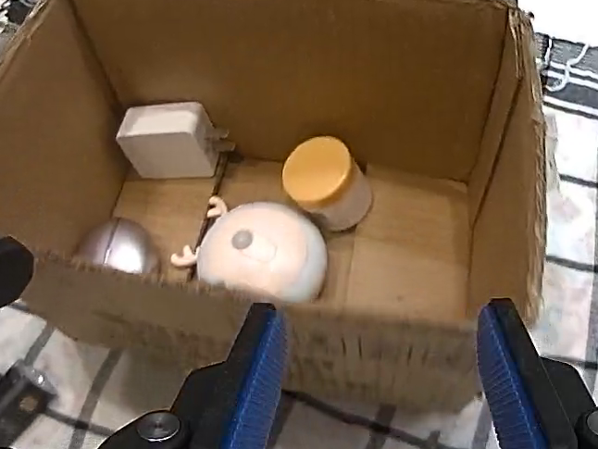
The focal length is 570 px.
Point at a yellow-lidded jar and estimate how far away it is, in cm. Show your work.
Location: (325, 181)
Edge pixels: (293, 151), (366, 214)
Span in pixels = sqrt((366 - 293)^2 + (214 - 151)^2) = 96 px
Actual span ≈ 5.4 cm
Depth = focal length * actual span / span in pixels = 570 * 5.4 / 96 = 32.1 cm
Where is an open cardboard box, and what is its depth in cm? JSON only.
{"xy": [355, 358], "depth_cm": 19.3}
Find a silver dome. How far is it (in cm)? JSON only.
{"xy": [118, 248], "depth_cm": 28.5}
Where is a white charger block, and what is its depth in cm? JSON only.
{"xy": [165, 140], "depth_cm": 31.5}
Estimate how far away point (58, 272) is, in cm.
17.5
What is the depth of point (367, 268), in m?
0.315
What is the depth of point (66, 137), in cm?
27.5
